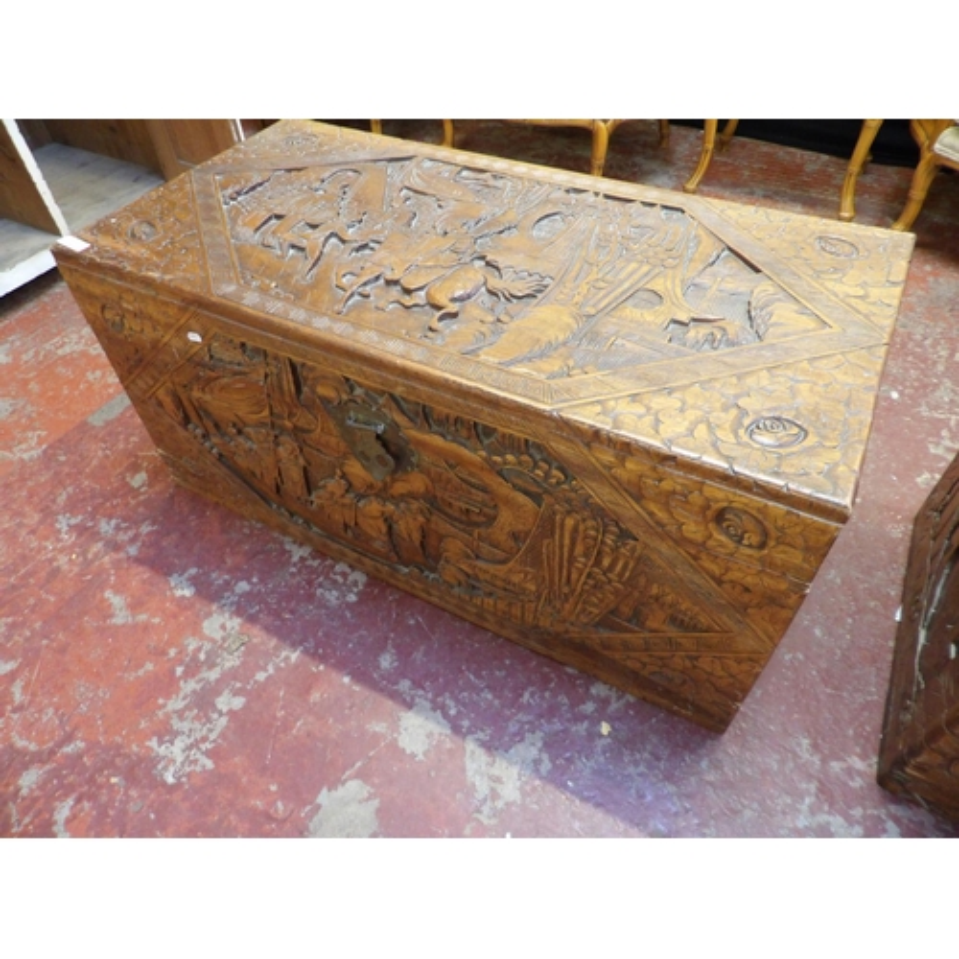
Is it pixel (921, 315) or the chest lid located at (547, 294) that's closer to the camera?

The chest lid located at (547, 294)

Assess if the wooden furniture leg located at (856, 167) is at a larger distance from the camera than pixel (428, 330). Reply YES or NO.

YES

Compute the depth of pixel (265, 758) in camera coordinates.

Roughly 99.0 cm

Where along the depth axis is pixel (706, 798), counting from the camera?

Roughly 95.2 cm

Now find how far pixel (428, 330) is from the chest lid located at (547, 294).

Roughly 14.4 cm

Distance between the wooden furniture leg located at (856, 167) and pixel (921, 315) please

Roughly 40.9 cm

